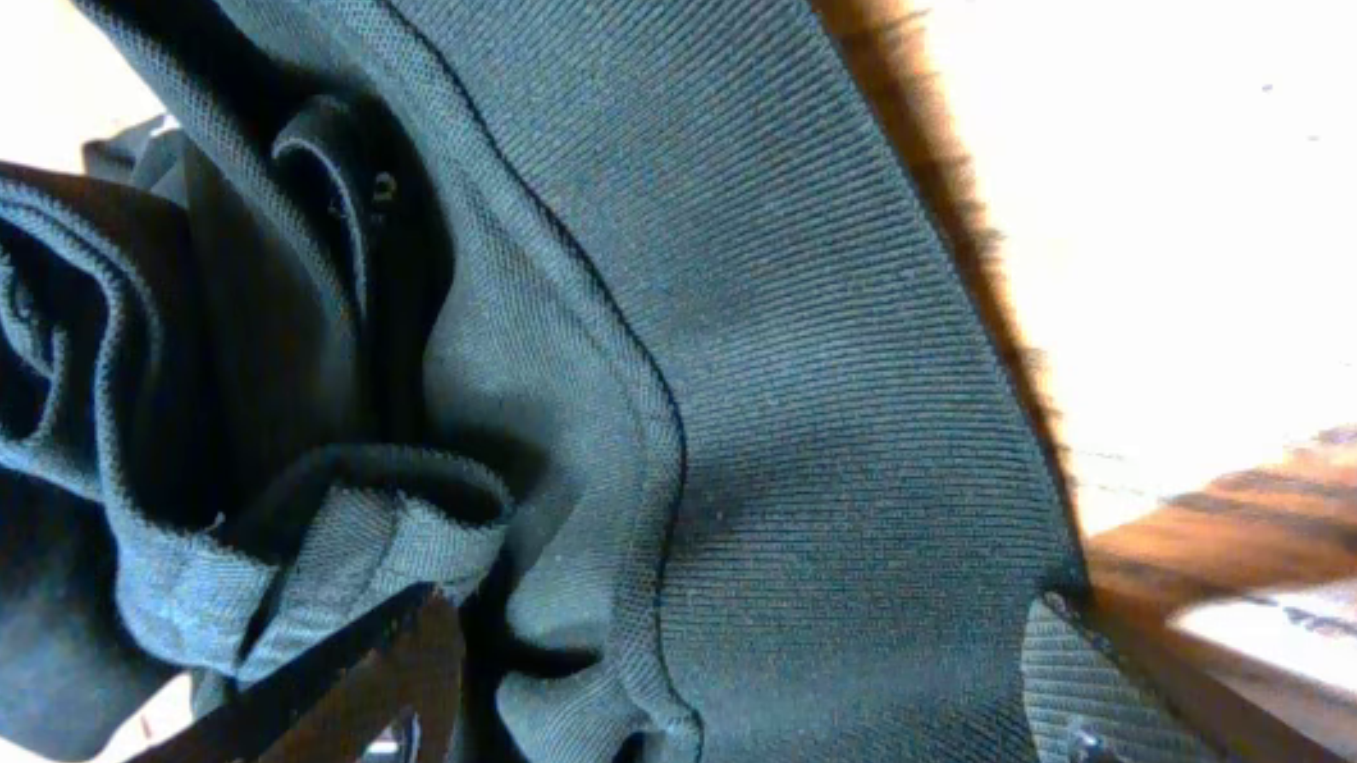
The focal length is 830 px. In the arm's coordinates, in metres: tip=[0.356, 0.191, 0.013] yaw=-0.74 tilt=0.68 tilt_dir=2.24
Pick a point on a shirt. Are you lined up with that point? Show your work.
Shirt: at (777, 508)
Going straight down, the gripper lands at: (831, 557)
Gap right in the image: about -0.008 m
Gap up in the image: about 0.005 m
Image right, in the arm's axes = (cos(yaw), sin(yaw)) = (cos(-0.74), sin(-0.74)) = (0.738, -0.674)
Image up, in the arm's axes = (-sin(yaw), cos(yaw)) = (0.674, 0.738)
Move = gap right * image right + gap up * image up = -0.008 * (0.738, -0.674) + 0.005 * (0.674, 0.738) = (-0.003, 0.009) m
Target = tip + move = (0.356, 0.191) + (-0.003, 0.009) = (0.353, 0.200) m
Length of the move = sqrt((-0.003)^2 + 0.009^2) = 0.009 m
Lined up (within 0.02 m)? 0.009 < 0.02, so yes
